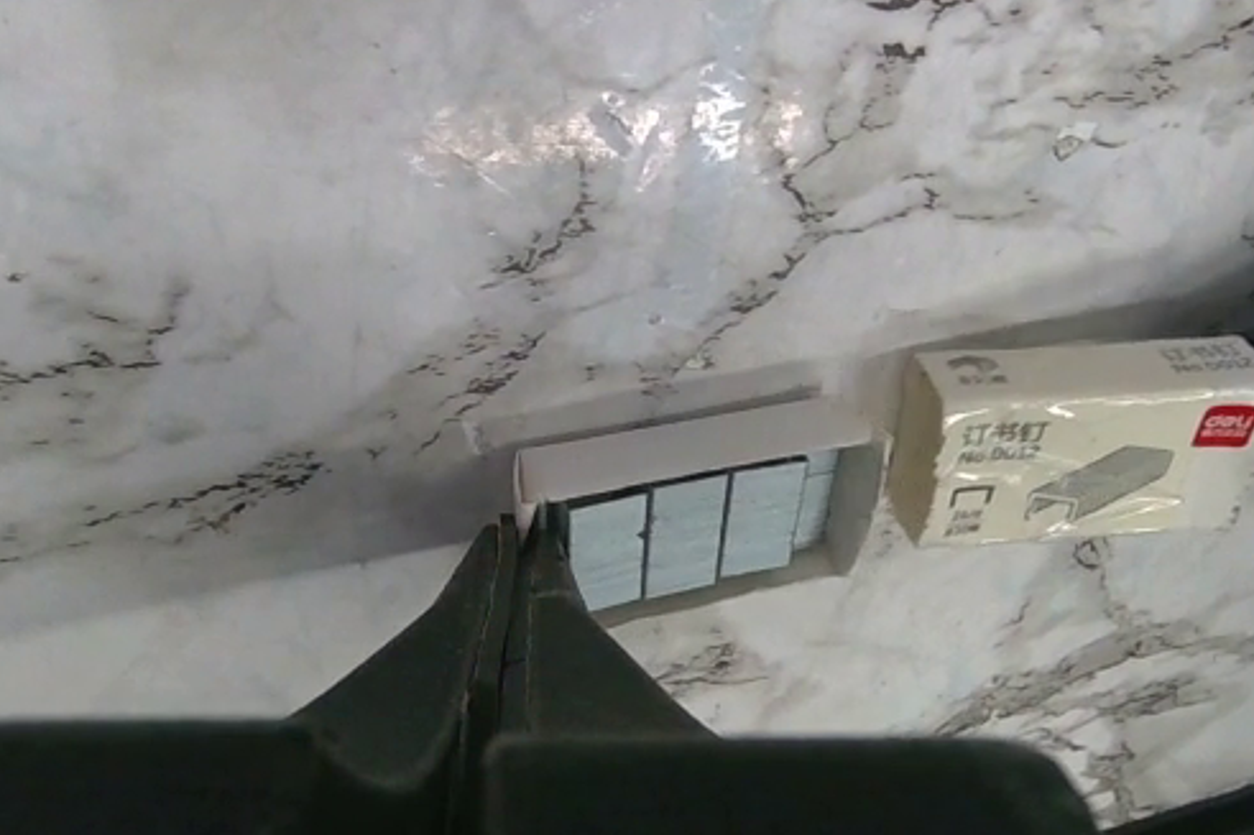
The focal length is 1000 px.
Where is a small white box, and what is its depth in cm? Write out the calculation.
Pixel: (1094, 437)
Edges: (1085, 344), (1095, 536)
Span in pixels = √((1095 - 1085)² + (536 - 344)²) = 192 px
Actual span ≈ 3.3 cm
Distance = focal length · actual span / span in pixels = 1000 · 3.3 / 192 = 17.2 cm
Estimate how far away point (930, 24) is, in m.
0.13
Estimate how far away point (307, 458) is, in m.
0.14
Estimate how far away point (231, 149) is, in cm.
11.3
